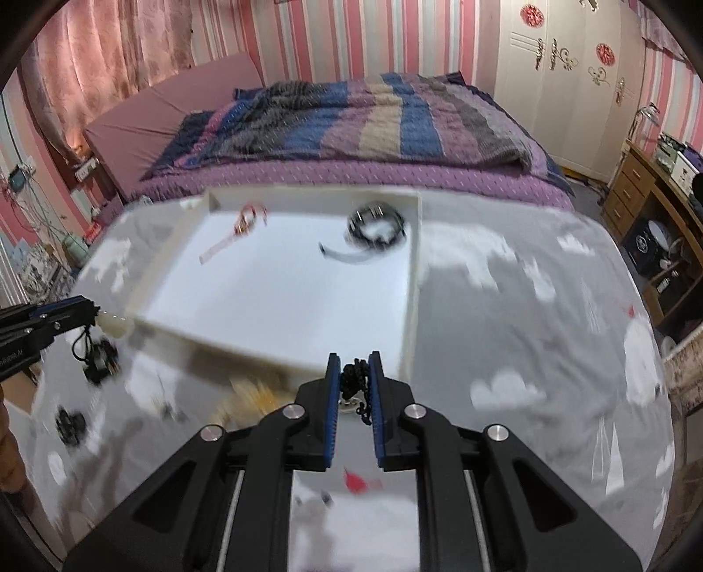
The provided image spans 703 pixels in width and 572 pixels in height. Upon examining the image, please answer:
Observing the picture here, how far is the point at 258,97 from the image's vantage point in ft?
4.747

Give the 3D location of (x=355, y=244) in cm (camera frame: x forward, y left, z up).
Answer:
(32.7, -0.4, 5.4)

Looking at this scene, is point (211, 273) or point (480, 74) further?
point (480, 74)

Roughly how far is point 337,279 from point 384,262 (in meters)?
0.058

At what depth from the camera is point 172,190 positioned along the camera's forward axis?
3.471 ft

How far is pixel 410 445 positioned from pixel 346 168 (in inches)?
40.35

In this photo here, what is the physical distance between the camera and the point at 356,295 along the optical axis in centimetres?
28.4

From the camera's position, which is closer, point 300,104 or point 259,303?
point 259,303

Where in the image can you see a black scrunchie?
(70, 425)

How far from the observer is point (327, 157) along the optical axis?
98.6 centimetres

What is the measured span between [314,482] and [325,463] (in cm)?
16.6

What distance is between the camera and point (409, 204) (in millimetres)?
336

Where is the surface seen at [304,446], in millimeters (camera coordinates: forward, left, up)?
(63, 13, -42)

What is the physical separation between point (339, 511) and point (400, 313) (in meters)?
0.195

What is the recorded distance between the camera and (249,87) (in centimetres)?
198.2

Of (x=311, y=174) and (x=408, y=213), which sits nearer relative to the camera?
(x=408, y=213)

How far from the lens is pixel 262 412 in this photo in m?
0.195

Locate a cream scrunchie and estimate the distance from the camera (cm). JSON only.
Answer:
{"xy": [246, 396], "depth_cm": 19.8}

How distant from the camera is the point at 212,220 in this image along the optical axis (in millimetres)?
381

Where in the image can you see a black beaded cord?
(354, 377)
